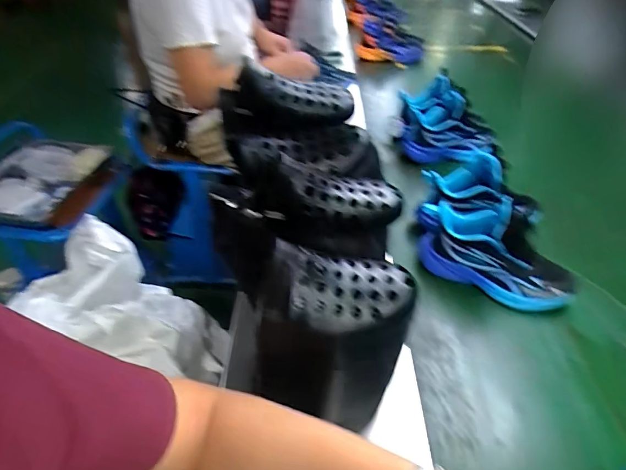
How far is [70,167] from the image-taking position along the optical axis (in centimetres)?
117.1

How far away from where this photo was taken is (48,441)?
0.605ft

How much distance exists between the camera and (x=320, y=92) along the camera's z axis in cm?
49.6

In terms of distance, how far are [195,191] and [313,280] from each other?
0.99 metres

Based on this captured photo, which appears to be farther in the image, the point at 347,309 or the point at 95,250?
the point at 95,250

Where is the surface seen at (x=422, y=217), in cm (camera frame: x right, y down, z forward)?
(20.1, -3.3, 75.4)

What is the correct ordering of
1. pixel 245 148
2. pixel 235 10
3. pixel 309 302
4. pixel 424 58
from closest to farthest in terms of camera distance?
1. pixel 309 302
2. pixel 245 148
3. pixel 235 10
4. pixel 424 58

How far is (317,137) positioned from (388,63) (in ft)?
3.85

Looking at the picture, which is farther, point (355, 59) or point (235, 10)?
point (355, 59)

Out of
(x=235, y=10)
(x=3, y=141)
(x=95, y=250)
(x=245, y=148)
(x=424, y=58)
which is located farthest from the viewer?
(x=424, y=58)

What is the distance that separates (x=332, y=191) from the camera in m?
0.38

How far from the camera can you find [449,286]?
68.1 centimetres

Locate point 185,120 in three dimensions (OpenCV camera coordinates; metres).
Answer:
(-0.336, -0.301, 1.081)

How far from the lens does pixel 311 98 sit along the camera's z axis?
1.632 ft

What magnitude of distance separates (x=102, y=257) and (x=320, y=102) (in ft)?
1.84

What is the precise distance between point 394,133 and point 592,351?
2.154 ft

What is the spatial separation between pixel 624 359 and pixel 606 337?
0.04m

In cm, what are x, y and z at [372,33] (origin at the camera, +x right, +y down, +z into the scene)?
(21.5, -72.4, 147.5)

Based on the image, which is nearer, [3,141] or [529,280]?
[529,280]

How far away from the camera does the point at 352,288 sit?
1.183 ft

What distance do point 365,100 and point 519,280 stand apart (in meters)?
0.94

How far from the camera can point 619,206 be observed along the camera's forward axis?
1.64 m

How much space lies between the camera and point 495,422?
499 millimetres
